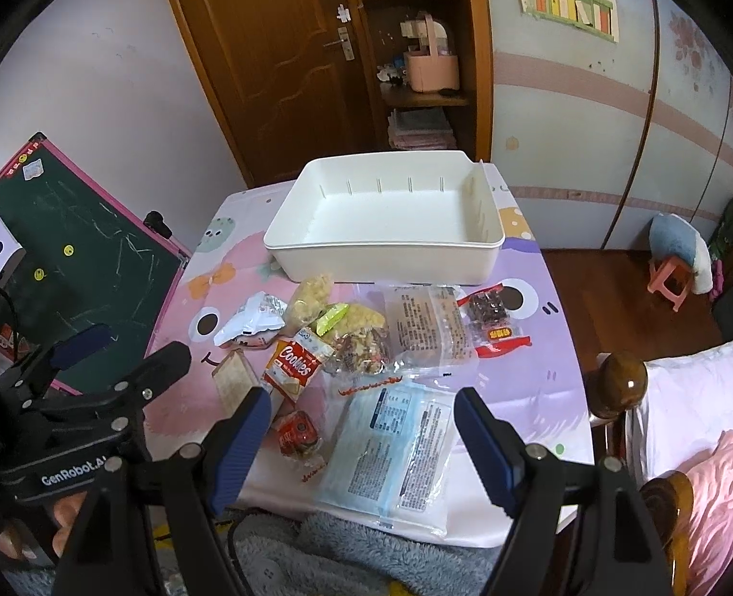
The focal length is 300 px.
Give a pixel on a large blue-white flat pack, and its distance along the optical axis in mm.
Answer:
(390,453), 244 mm

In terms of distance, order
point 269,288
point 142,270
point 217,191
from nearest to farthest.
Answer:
point 269,288 → point 142,270 → point 217,191

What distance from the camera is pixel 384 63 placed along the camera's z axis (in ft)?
3.630

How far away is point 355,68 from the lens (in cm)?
115.0

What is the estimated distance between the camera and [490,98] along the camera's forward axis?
2.355ft

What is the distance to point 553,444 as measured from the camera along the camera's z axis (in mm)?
245

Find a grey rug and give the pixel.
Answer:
(342, 558)

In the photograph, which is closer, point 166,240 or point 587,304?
point 166,240

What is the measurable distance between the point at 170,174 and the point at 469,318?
134.2cm

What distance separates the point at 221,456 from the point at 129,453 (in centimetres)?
3.9

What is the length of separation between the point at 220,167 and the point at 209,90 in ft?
1.597

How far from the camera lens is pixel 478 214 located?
457 millimetres

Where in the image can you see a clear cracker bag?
[429,323]

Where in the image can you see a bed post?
(621, 376)

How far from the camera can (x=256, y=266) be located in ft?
1.616

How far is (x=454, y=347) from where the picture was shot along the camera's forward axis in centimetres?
29.8

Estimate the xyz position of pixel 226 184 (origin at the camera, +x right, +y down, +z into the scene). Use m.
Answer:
(-0.808, -0.670, 1.481)

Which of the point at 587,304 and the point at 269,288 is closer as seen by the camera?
the point at 269,288

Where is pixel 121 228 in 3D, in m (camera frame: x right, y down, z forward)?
(-0.670, -0.203, 0.581)

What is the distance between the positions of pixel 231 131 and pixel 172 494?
186.5 cm

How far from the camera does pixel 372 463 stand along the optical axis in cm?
24.1
